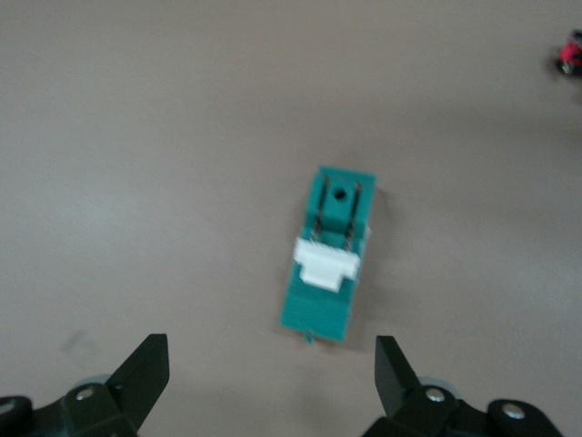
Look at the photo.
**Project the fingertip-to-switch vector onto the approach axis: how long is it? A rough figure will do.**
Projected onto the approach axis, the distance from the fingertips to the switch comes to 0.05 metres.

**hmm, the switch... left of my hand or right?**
Compared with the jaws, the switch is off to the right.

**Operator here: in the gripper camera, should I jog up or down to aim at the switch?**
For pointing at the switch, the required shift in the wrist image is up.

